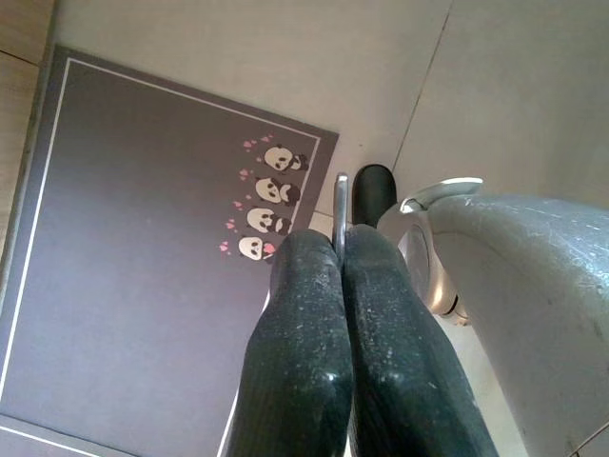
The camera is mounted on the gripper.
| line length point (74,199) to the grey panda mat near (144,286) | 18.8 centimetres |
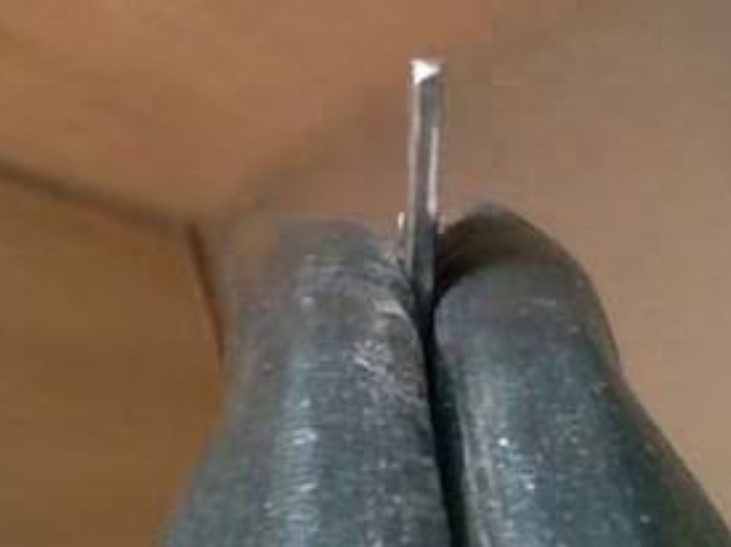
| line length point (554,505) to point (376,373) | 1.4 centimetres |
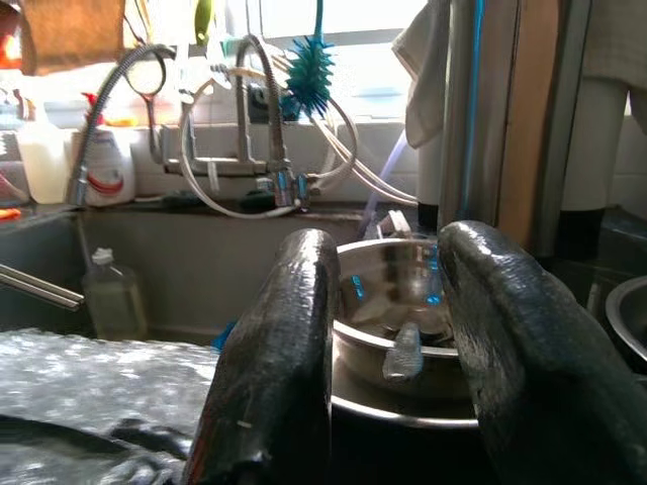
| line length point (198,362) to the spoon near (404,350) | 10.2 centimetres |
